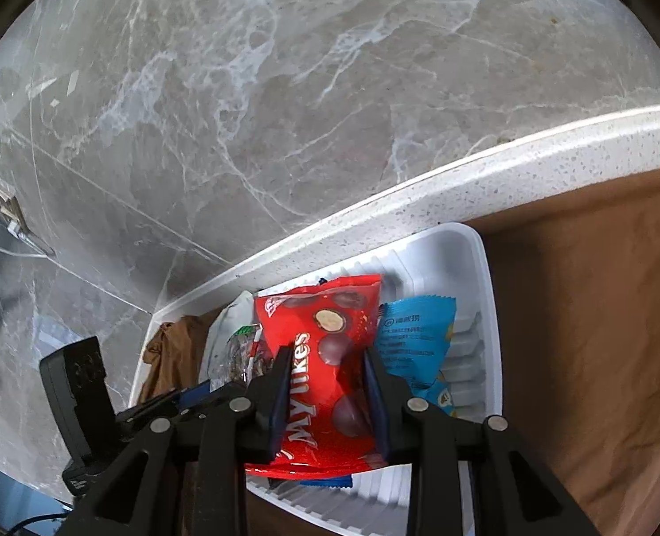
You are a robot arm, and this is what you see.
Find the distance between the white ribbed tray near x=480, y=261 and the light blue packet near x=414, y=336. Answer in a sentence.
The direct distance between the white ribbed tray near x=480, y=261 and the light blue packet near x=414, y=336 works out to 59 mm.
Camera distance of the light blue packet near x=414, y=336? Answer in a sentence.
From the viewpoint of this photo, the light blue packet near x=414, y=336 is 139 mm away.
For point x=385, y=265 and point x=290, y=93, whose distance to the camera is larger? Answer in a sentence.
Of point x=385, y=265 and point x=290, y=93, the camera is farther from point x=385, y=265.
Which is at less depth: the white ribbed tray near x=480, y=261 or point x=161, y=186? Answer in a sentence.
Measured from the camera, the closer of the white ribbed tray near x=480, y=261 and point x=161, y=186 is the white ribbed tray near x=480, y=261.
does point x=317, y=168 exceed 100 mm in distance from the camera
Yes
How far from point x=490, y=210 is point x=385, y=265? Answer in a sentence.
Between point x=385, y=265 and point x=490, y=210, the distance is 90 mm.
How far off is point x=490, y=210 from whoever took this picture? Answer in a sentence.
The image puts point x=490, y=210 at a depth of 152 mm.
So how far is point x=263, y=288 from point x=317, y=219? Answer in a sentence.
The 3D distance between point x=263, y=288 and point x=317, y=219 comes to 124 mm.
